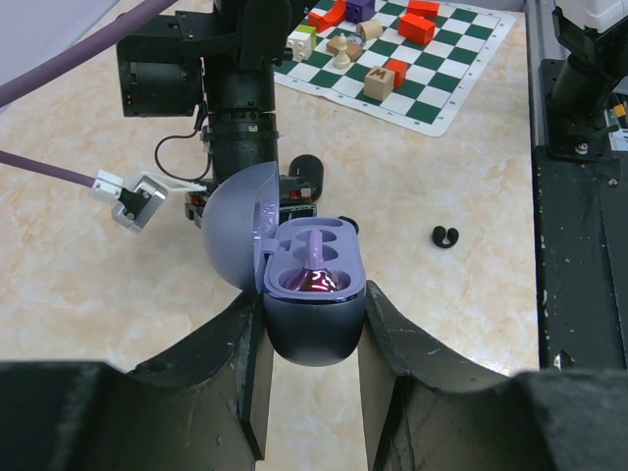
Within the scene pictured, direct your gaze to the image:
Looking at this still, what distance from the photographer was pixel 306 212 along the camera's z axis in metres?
0.361

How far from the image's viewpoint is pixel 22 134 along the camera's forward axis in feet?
1.839

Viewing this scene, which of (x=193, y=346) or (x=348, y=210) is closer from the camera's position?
(x=193, y=346)

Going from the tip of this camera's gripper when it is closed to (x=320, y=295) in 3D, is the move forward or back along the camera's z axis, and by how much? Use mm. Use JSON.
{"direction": "back", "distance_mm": 49}

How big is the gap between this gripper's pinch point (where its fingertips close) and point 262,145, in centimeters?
21.3

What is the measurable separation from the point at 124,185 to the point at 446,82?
463 millimetres

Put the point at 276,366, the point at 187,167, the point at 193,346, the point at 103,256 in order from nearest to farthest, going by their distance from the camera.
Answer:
1. the point at 193,346
2. the point at 276,366
3. the point at 103,256
4. the point at 187,167

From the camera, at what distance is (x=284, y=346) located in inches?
4.27

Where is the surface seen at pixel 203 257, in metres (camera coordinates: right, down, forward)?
(-0.114, 0.023, 0.437)

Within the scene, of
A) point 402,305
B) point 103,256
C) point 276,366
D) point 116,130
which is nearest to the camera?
point 276,366

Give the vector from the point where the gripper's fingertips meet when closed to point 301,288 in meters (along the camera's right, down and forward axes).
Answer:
(-0.003, -0.006, -0.046)

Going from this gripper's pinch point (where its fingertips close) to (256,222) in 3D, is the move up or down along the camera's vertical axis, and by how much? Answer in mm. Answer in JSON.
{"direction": "up", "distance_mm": 23}

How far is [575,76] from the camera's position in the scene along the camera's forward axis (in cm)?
48.8

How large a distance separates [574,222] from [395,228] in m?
0.187

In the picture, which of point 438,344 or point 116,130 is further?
point 116,130

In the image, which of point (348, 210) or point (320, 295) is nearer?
point (320, 295)

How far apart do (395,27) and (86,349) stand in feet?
2.045

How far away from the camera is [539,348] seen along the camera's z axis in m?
0.373

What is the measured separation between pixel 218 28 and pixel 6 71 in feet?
1.662

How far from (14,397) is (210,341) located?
56 millimetres

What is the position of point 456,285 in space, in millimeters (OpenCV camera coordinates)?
(137, 48, 408)

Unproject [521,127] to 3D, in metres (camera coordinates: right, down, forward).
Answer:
(0.262, -0.137, 0.534)

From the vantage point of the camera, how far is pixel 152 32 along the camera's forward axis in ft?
0.940

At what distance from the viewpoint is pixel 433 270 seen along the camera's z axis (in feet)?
1.374

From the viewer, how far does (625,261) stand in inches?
16.07

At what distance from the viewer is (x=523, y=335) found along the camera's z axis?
1.237 feet

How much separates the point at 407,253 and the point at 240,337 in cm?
35.6
